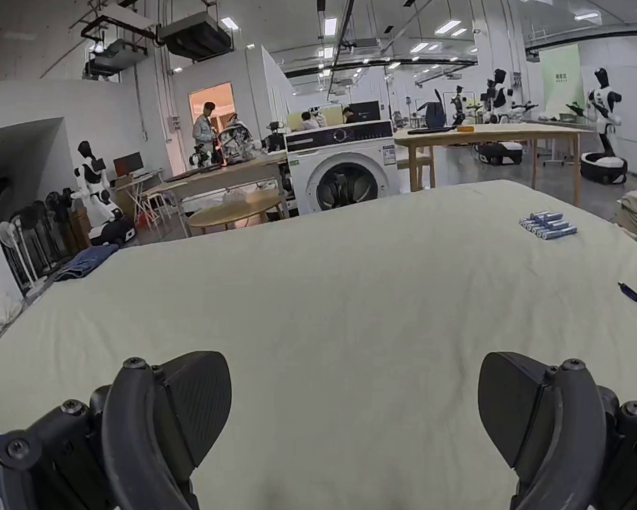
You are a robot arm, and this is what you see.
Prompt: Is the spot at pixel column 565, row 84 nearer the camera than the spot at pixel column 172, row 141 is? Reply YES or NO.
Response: YES

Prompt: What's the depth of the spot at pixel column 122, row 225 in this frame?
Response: Approximately 306 cm.

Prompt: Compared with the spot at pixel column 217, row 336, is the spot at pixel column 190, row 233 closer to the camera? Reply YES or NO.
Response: NO

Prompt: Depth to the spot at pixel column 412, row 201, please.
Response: The camera is 86 cm from the spot at pixel column 412, row 201.

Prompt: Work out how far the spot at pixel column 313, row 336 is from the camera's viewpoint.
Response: 41 cm.

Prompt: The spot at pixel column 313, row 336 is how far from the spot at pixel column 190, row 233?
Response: ~173 cm

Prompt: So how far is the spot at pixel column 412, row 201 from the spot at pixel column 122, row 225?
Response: My estimate is 376 cm.

